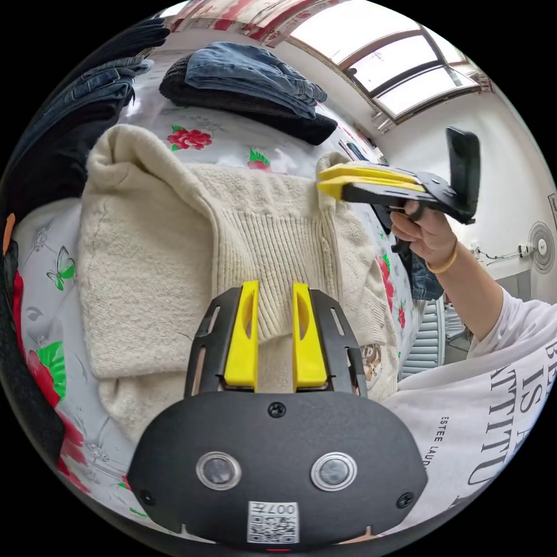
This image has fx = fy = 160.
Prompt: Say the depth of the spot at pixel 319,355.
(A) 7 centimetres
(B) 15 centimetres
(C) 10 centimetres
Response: A

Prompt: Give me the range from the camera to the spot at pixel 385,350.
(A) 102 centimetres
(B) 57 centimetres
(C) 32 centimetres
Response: C

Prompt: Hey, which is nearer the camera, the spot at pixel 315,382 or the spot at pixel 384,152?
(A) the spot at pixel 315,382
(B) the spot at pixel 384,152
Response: A

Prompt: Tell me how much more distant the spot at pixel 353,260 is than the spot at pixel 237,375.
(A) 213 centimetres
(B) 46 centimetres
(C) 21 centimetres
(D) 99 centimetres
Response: C

